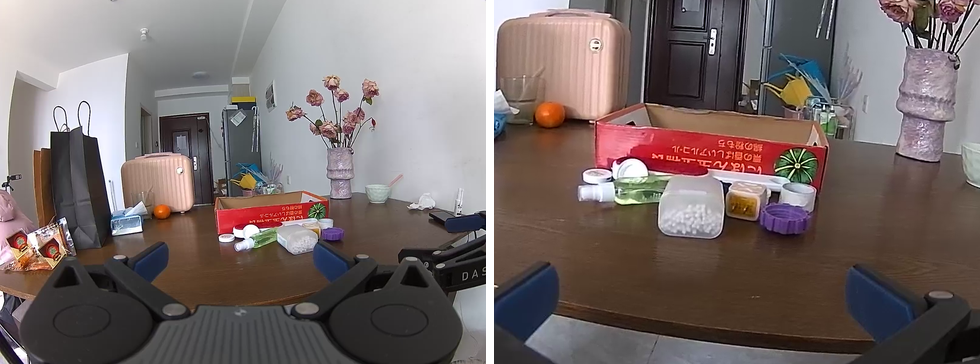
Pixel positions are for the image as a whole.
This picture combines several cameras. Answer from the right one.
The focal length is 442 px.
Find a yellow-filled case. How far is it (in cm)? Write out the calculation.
Pixel: (745, 202)
Edges: (743, 219), (750, 183)
Size in the image = sqrt((750 - 743)**2 + (219 - 183)**2) = 37 px
True size ~ 4.1 cm
Distance from the camera = focal length * true size / size in the image = 442 * 4.1 / 37 = 49.0 cm
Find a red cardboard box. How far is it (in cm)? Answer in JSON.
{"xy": [712, 152], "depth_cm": 59.2}
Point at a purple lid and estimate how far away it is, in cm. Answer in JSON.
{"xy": [784, 218], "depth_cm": 45.4}
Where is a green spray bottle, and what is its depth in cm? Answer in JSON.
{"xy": [632, 192], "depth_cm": 50.2}
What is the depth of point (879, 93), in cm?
195.2
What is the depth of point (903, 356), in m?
0.064
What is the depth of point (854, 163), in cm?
79.4
